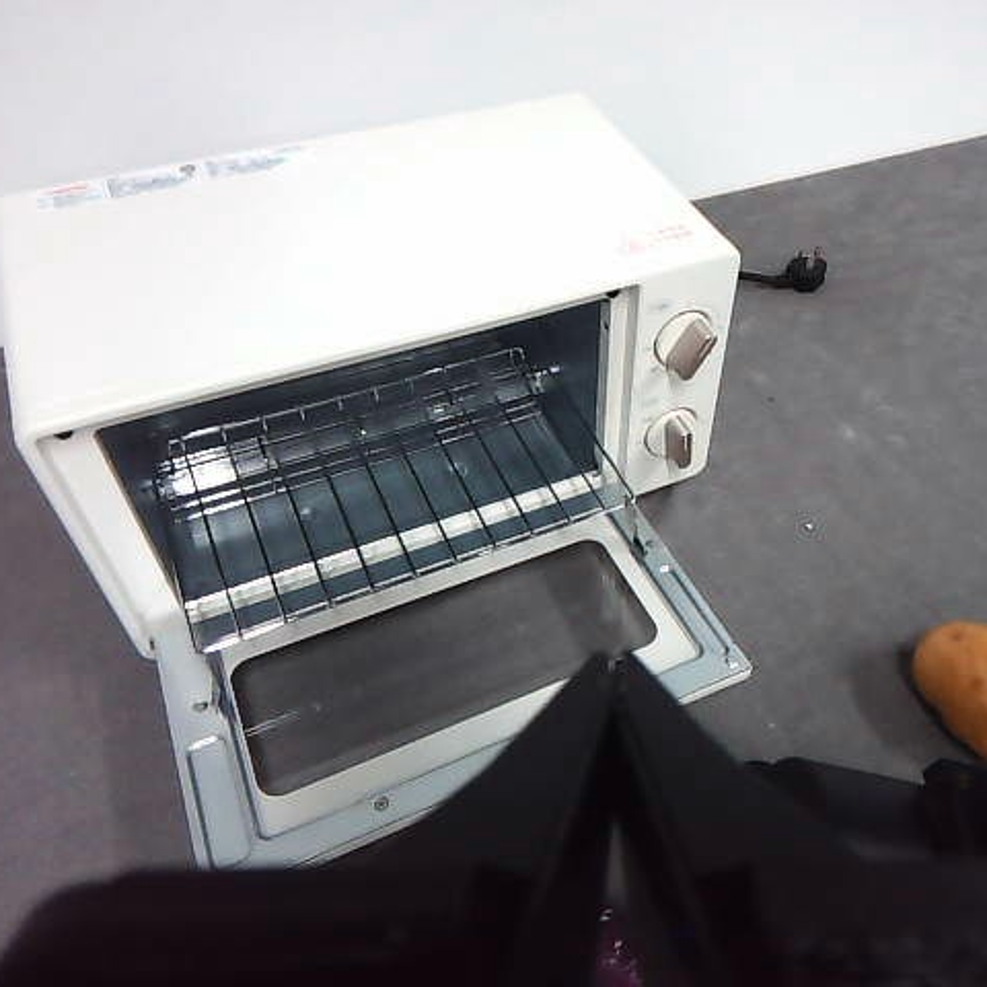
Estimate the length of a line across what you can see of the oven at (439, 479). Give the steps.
Physical size ≈ 36.4 cm
Edge pixels: (73, 542), (712, 433)
Size in pixels = √((712 - 73)² + (542 - 433)²) = 648 px
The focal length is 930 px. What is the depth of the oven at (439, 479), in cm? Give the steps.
Distance = focal length · physical size / size in pixels = 930 · 36.4 / 648 = 52.2 cm
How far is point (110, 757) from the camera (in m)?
0.515
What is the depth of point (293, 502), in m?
0.592
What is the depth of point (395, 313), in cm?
45.7
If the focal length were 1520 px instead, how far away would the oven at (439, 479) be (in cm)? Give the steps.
Distance = focal length · physical size / size in pixels = 1520 · 36.4 / 648 = 85.4 cm
